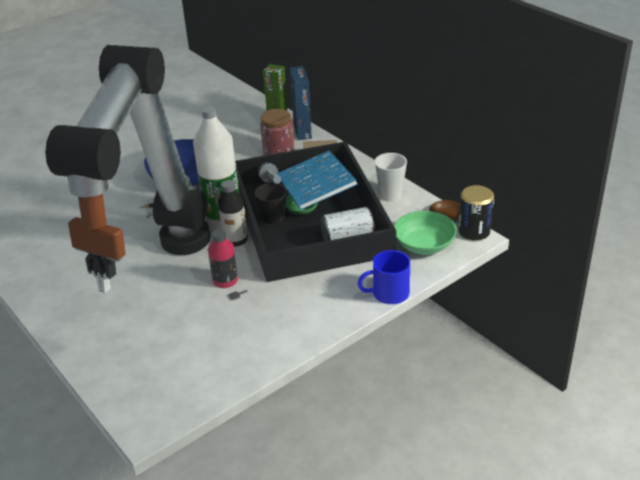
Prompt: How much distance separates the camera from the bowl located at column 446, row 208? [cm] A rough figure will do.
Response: About 209 cm

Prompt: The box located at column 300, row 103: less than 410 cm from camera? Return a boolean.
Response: True

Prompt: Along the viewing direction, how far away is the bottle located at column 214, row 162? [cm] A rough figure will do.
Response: About 193 cm

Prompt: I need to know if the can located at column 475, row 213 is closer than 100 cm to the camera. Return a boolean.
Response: False

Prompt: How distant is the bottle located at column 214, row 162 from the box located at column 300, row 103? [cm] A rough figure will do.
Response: About 46 cm

